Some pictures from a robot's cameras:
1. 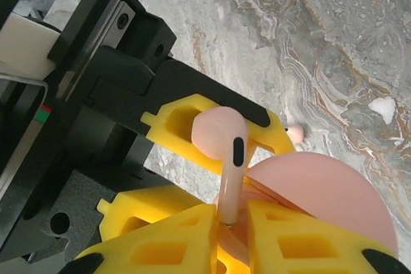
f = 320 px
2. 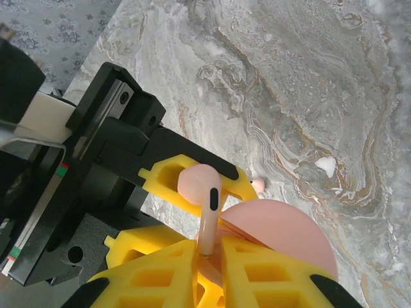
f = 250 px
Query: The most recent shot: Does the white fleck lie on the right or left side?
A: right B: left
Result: A
